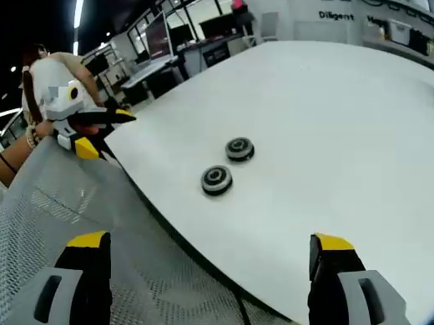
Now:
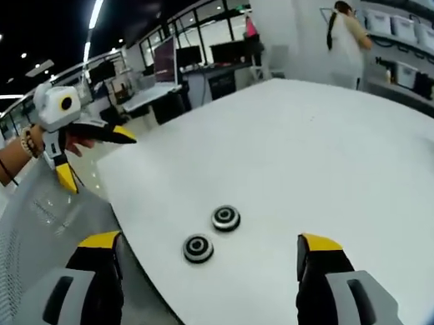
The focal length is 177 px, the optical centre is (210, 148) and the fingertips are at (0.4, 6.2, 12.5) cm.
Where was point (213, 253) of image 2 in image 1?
[232, 182]
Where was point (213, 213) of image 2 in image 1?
[227, 145]
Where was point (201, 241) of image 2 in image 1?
[219, 170]
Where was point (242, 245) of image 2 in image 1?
[257, 176]
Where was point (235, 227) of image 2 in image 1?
[250, 156]
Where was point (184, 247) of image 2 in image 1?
[201, 180]
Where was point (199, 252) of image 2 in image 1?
[218, 182]
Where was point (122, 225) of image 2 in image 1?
[135, 180]
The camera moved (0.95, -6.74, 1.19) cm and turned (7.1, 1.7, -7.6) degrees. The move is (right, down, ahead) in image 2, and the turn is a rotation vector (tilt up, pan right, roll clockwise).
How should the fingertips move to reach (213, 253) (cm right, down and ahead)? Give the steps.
Same point in image 1: (232, 182)
Lens distortion: too large to triangulate
Estimated depth ≈ 21.6 cm
Right of the camera ≈ 0.4 cm
Down from the camera ≈ 14.6 cm
Offset = (right, down, depth) - fingertips = (0.4, 14.6, 21.6) - (0.4, 6.2, 12.5) = (0.0, 8.4, 9.1) cm
Would closing now pinch that exact spot? no
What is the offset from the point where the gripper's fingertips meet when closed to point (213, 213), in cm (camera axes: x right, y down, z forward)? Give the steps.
Same point in image 1: (227, 145)
Lens distortion: too large to triangulate
Estimated depth ≈ 25.7 cm
Right of the camera ≈ 0.4 cm
Down from the camera ≈ 9.9 cm
Offset = (right, down, depth) - fingertips = (0.4, 9.9, 25.7) - (0.4, 6.2, 12.5) = (0.0, 3.7, 13.2) cm
Would closing now pinch that exact spot? no
